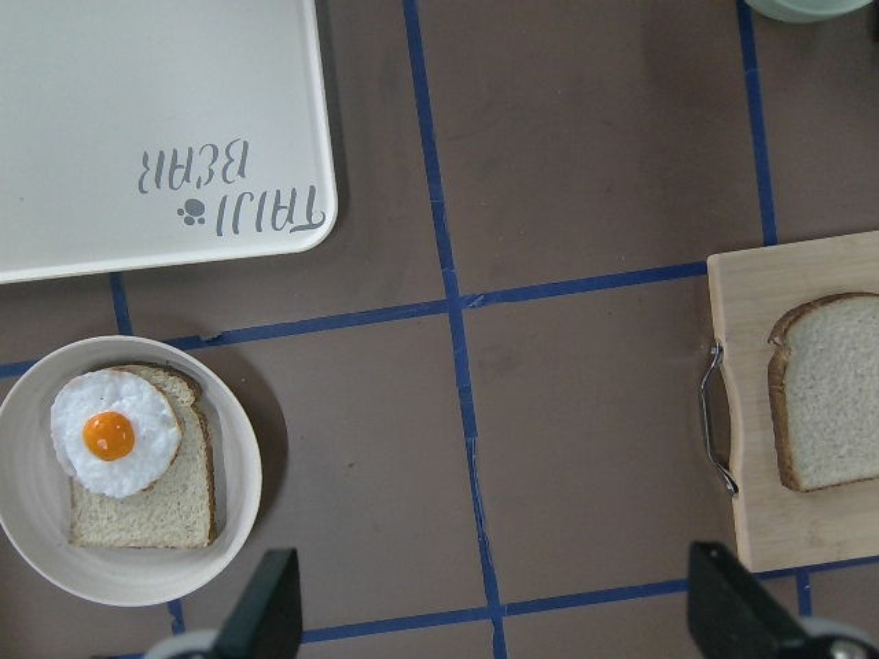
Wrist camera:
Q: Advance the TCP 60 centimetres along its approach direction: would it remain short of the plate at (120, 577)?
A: No.
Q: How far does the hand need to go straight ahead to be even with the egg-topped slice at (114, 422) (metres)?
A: 0.29 metres from the fingertips.
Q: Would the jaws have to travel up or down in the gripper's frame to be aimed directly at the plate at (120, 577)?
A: It's down.
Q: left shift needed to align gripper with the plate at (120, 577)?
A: Yes.
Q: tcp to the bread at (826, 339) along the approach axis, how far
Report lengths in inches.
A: The bread at (826, 339): 11 inches.
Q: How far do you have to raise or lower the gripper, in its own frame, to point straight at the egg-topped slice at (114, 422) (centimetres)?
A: Shift 3 centimetres down.
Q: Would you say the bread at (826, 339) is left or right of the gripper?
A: I'd say right.
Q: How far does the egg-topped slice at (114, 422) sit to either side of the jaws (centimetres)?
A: Should be 24 centimetres to the left.
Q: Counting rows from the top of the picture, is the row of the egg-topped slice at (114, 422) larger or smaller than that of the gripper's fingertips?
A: The row number is smaller for the egg-topped slice at (114, 422).
